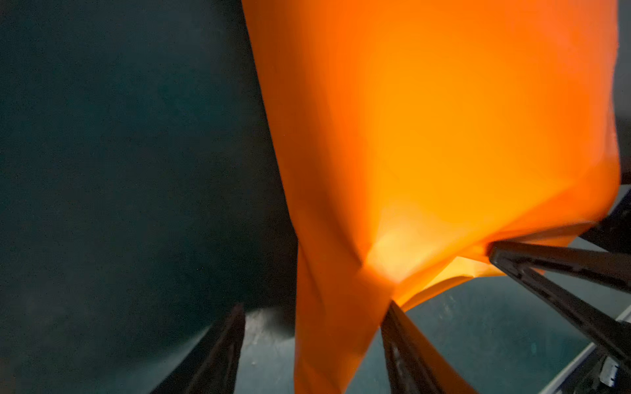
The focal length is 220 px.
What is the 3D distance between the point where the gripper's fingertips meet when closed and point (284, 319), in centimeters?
3.6

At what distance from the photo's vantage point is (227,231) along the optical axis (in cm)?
10.9

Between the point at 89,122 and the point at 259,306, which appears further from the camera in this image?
the point at 259,306

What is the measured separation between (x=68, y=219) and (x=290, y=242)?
0.301 feet

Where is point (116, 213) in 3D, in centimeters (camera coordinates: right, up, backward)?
(-8.1, -0.9, -9.2)

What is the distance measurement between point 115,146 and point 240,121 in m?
0.052

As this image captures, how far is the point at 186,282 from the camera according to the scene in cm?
10.3

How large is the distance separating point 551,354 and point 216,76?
1.346 feet

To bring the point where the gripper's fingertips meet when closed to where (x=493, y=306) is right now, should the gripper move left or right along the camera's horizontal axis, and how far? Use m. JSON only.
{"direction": "right", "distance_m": 0.166}

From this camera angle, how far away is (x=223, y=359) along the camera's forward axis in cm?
7.1

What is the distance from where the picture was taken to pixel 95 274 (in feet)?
0.295

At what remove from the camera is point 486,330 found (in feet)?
0.647

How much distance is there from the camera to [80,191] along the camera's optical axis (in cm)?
8.7

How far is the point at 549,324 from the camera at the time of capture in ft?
0.796

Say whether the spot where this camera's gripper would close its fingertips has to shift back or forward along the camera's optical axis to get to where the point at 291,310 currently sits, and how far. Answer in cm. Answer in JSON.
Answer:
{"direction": "forward", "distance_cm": 3.0}

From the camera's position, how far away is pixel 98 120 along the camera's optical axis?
3.47 inches

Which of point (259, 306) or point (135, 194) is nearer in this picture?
point (135, 194)

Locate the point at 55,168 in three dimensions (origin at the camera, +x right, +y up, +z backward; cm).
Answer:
(-9.8, 0.7, -8.4)

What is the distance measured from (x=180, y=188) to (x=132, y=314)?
0.054 meters

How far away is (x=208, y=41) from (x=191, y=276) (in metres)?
0.102

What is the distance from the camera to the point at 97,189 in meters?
0.089

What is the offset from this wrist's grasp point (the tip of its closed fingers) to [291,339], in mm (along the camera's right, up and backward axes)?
(-11, -29, -31)

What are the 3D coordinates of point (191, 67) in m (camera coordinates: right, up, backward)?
(-0.055, 0.052, -0.100)

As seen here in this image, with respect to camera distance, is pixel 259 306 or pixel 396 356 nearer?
pixel 396 356
